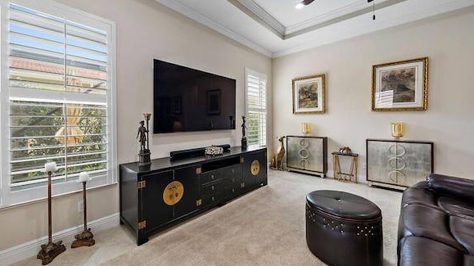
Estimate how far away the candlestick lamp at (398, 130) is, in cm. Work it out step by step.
Edges: (397, 122), (397, 139)
Actual span ≈ 31.0 cm
Span in pixels = 139 − 122 = 17 px
Focal length ≈ 200 px
Depth = focal length × actual span / span in pixels = 200 × 31.0 / 17 = 364.7 cm
